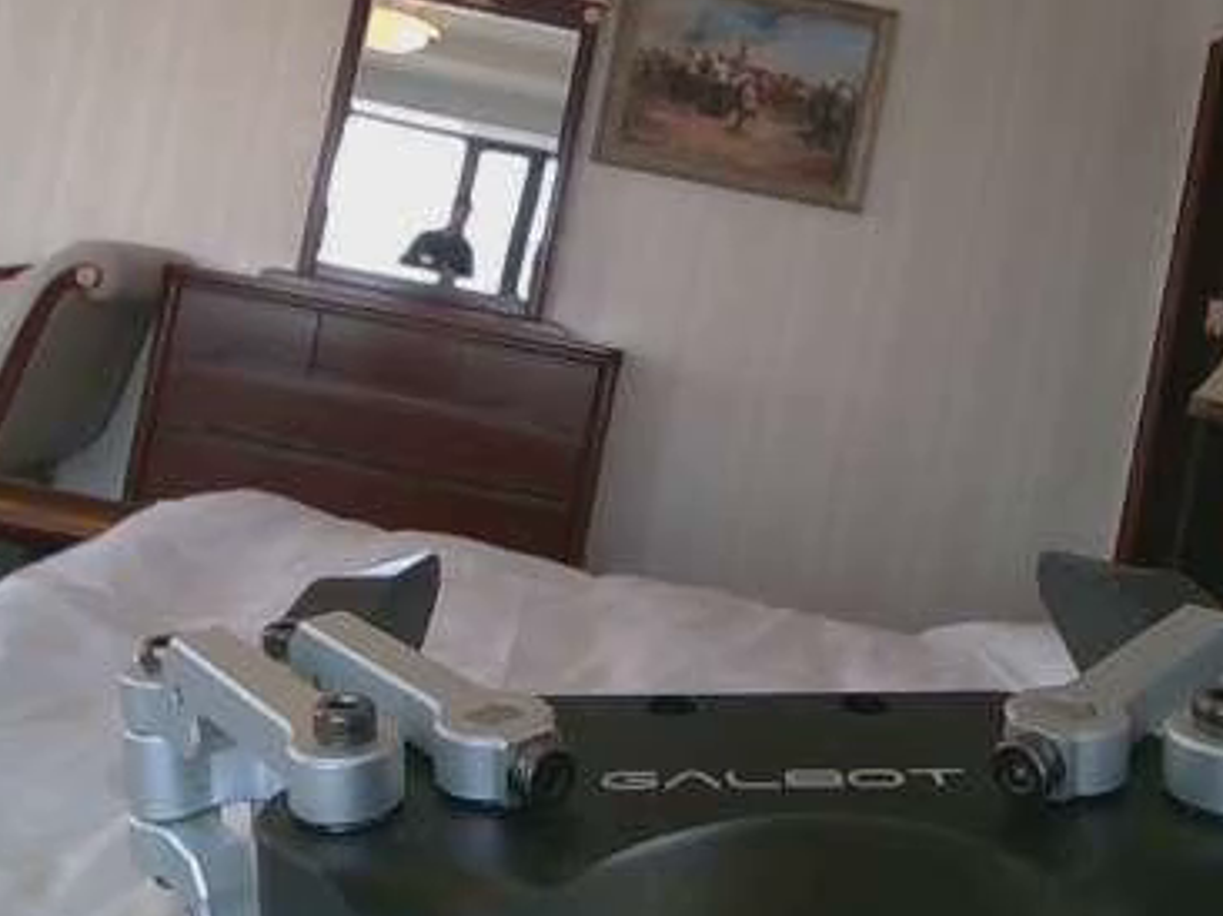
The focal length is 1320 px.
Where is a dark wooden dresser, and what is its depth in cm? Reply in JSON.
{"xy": [379, 409], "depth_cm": 316.2}
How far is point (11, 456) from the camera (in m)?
2.964
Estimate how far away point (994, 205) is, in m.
3.736
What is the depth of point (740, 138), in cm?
367.9
